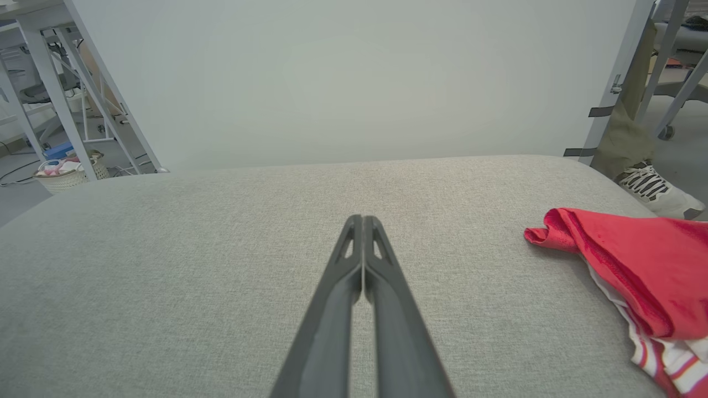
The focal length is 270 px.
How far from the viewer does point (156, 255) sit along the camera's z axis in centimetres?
32.9

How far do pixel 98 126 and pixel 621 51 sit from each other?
3.233m

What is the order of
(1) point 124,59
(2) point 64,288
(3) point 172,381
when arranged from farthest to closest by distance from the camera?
(1) point 124,59 > (2) point 64,288 > (3) point 172,381

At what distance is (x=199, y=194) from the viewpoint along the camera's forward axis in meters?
0.445

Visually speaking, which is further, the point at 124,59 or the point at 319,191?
the point at 124,59

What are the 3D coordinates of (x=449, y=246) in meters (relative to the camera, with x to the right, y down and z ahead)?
(0.106, 0.054, 0.298)

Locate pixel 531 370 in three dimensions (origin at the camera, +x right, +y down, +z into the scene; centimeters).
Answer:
(13.3, 12.9, 19.6)

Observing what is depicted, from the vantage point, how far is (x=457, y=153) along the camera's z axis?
65.4 centimetres

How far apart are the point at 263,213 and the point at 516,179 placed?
0.375 meters

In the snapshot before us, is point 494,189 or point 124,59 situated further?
point 124,59

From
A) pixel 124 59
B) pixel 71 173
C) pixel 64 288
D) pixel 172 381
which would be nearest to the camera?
pixel 172 381

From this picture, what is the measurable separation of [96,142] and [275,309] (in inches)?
100.07

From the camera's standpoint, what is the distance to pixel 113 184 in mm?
539

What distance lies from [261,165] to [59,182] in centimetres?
126.6

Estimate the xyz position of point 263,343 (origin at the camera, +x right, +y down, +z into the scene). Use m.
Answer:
(-0.078, 0.126, 0.231)

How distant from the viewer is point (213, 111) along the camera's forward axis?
70.8 cm

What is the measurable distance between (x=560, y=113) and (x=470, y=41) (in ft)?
0.827

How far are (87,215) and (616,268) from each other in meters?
0.700

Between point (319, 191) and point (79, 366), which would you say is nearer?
point (79, 366)

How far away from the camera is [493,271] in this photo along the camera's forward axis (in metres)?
0.267

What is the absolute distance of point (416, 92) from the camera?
58.8cm

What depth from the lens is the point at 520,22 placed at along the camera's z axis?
0.484 m

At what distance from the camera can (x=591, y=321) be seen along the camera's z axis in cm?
22.0
